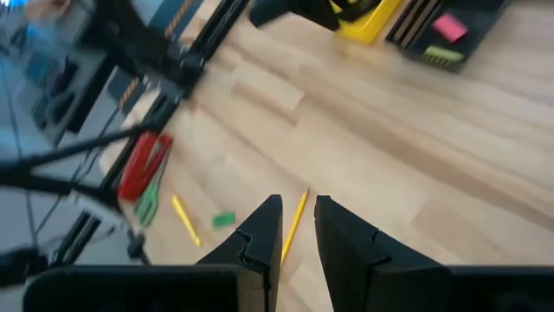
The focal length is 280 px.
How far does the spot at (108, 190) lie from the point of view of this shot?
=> Approximately 713 mm
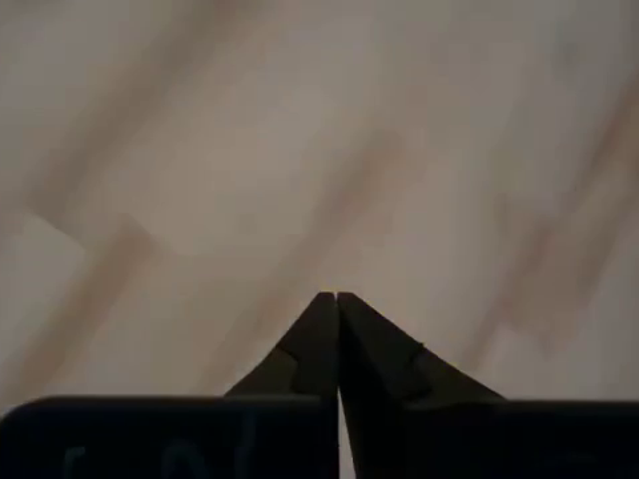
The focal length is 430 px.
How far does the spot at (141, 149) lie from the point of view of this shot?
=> Approximately 237 mm
